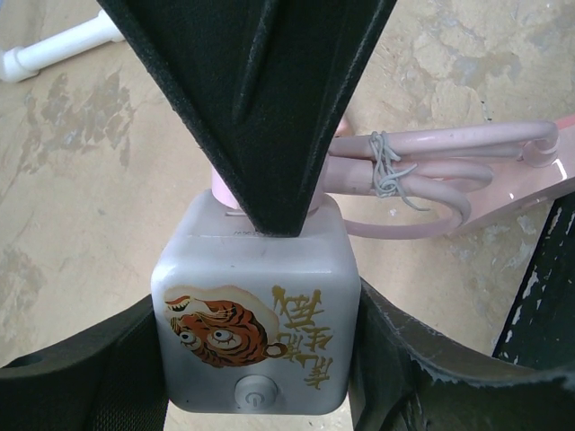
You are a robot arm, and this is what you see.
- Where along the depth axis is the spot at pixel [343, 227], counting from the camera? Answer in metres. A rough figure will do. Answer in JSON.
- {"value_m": 0.12}
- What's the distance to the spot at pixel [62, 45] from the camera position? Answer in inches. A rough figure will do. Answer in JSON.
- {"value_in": 17}
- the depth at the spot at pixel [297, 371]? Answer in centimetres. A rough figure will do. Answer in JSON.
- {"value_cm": 11}
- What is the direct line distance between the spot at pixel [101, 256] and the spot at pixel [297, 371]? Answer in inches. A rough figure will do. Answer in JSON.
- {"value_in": 13}
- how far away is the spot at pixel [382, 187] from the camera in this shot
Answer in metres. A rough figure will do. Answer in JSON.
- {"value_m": 0.13}
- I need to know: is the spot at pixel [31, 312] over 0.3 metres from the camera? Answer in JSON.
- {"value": true}
